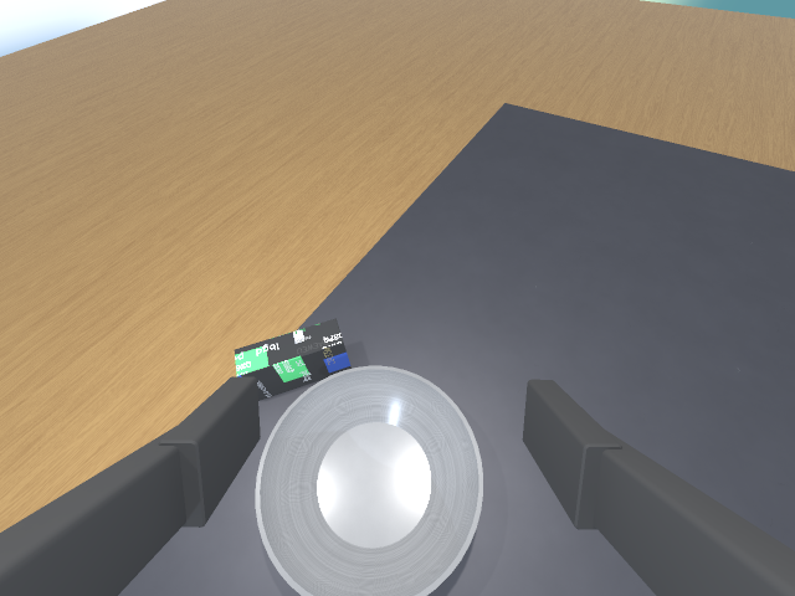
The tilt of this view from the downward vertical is 37 degrees.
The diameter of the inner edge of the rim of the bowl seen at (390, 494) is 212 millimetres.
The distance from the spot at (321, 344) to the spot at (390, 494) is 180 millimetres.
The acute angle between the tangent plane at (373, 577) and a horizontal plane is 48 degrees.
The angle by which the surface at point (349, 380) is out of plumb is 29 degrees.
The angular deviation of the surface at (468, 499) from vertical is 31 degrees.
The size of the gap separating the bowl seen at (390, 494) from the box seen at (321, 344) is 26 millimetres.
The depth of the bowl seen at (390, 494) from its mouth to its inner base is 54 millimetres.
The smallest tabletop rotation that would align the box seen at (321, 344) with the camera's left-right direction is 20 degrees.
